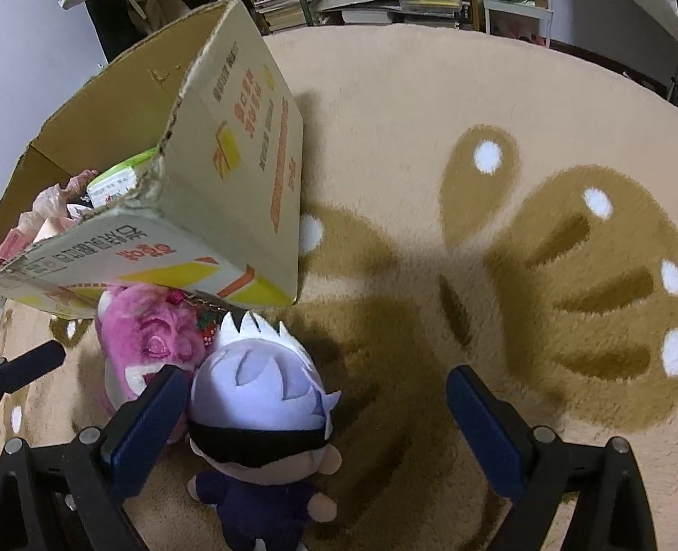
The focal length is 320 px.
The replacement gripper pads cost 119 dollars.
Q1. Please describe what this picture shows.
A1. A two-fingered gripper is positioned above a beige and brown patterned soft surface, near two plush toys and an open cardboard box containing various items.

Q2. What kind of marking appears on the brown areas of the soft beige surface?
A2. White spots and darker brown streaks

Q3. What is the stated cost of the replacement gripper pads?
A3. 119 dollars

Q4. Say the depth of the plush doll near x=262, y=430. Report lengths in centimeters. Roughly is fine. Just the number.
A4. 10

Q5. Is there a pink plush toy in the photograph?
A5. Yes, there is.

